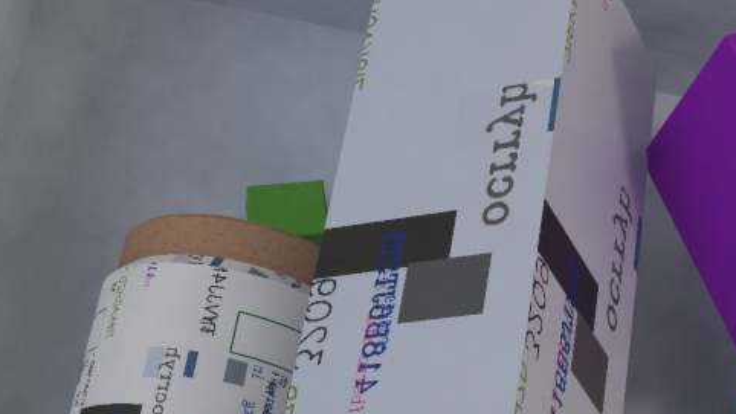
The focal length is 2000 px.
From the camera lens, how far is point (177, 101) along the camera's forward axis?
0.758 metres

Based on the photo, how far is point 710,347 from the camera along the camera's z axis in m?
0.735

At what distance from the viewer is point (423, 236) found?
58.4cm

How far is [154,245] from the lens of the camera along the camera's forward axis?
2.155ft

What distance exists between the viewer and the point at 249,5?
0.771 m

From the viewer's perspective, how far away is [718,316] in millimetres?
739

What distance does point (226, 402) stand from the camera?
625mm

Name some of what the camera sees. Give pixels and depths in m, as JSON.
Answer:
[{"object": "jar", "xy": [188, 382], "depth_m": 0.626}]

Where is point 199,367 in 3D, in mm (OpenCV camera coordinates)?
(-53, 50, 628)

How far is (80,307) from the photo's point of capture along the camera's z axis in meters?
0.725
